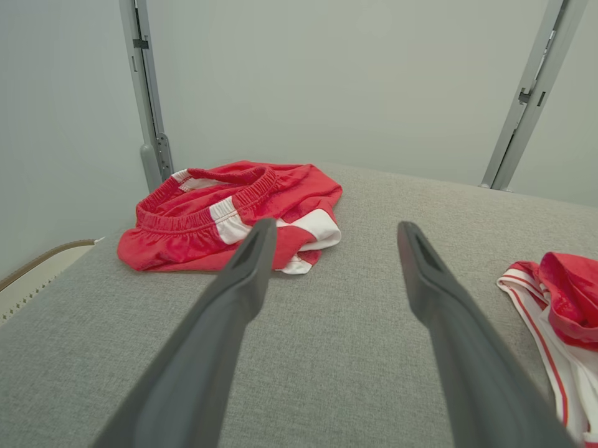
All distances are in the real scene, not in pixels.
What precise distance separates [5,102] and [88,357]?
1.681 feet

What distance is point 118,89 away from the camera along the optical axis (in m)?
0.719

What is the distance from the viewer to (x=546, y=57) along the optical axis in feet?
2.088

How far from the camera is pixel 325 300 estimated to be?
261mm

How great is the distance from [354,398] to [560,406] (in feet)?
0.463

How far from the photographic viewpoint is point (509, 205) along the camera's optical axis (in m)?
0.419

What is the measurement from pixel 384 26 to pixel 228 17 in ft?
1.267

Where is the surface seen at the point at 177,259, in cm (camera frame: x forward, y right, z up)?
(28.6, -10.9, -3.2)

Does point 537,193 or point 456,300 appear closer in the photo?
point 456,300

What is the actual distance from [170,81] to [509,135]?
3.063 ft

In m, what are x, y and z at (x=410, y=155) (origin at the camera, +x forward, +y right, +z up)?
(0.828, 0.314, 0.193)

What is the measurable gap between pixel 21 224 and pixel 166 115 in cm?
50.1

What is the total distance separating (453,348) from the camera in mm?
64

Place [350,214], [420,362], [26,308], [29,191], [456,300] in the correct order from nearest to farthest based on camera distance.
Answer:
[456,300] → [420,362] → [26,308] → [350,214] → [29,191]

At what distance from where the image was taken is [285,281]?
0.277 meters

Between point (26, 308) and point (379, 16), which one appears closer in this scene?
point (26, 308)

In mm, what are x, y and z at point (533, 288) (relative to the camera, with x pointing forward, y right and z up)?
(257, 213, -59)

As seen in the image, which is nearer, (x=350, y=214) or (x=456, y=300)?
(x=456, y=300)

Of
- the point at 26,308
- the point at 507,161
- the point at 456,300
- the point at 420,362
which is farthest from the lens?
the point at 507,161

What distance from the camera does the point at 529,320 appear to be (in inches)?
9.55

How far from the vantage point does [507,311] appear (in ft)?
0.829

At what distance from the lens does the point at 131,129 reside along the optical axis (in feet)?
2.581

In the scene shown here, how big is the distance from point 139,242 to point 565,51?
91.8 cm
